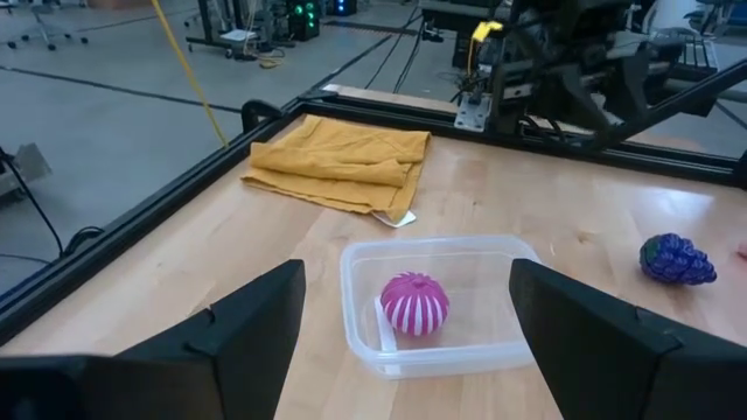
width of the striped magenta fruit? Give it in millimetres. 51 mm
